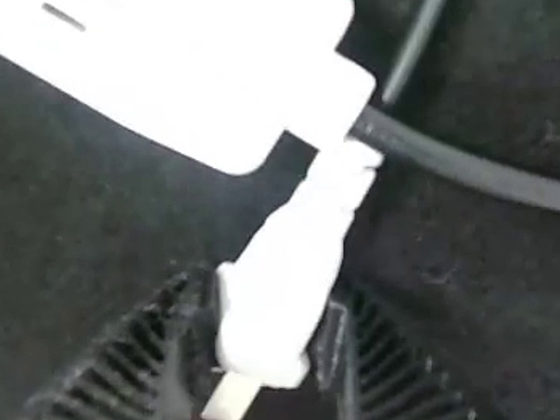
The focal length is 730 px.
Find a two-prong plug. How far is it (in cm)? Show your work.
Pixel: (288, 273)
Opposite edges: (233, 263), (327, 296)
Span in pixels = √((327 − 233)² + (296 − 263)²) = 100 px
Physical span ≈ 1.6 cm
Distance from the camera = focal length × physical span ÷ span in pixels = 730 × 1.6 ÷ 100 = 11.7 cm
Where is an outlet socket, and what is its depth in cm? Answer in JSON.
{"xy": [127, 5], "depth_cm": 8.8}
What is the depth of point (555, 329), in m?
0.12
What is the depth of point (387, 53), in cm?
10.4
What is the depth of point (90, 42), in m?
0.09
